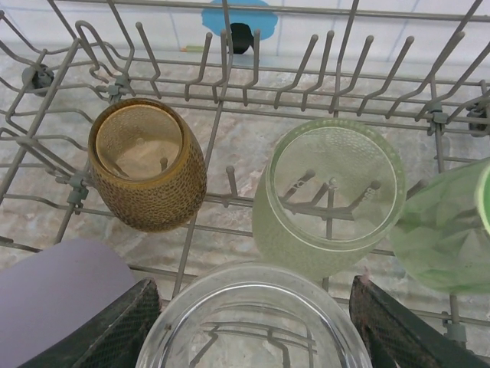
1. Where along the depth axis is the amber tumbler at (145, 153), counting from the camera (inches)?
Approximately 5.9in
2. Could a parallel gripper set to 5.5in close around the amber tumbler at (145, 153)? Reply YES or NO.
YES
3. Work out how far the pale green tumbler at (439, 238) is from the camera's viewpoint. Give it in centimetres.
Approximately 16.6cm
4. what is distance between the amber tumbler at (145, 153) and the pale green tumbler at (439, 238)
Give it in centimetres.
Approximately 16.6cm
